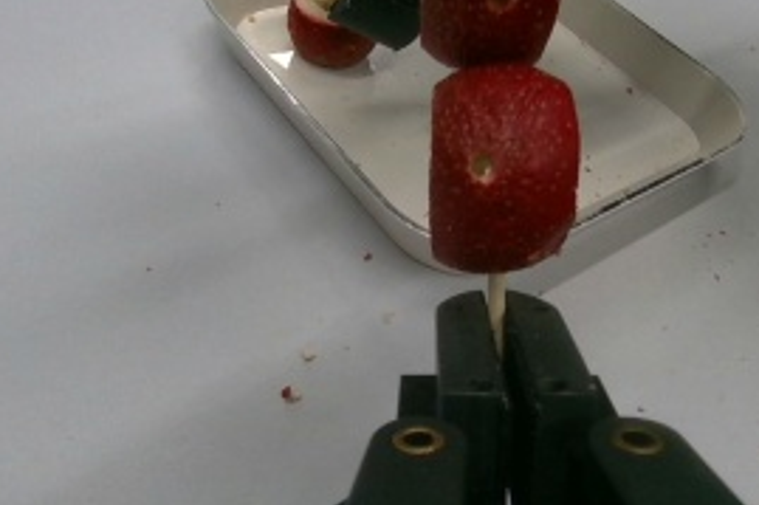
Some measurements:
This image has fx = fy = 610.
(1) I'd like the distance from the camera to the shallow foil tray.
1) 429 millimeters
2) 126 millimeters
3) 793 millimeters
4) 232 millimeters
Solution: 4
(2) I'm about to grab the fruit at (506, 117). How wide is it?
Solution: 20 millimeters
(3) What is the distance between the camera and the fruit at (506, 117)?
1) 79 millimeters
2) 203 millimeters
3) 327 millimeters
4) 126 millimeters
Solution: 1
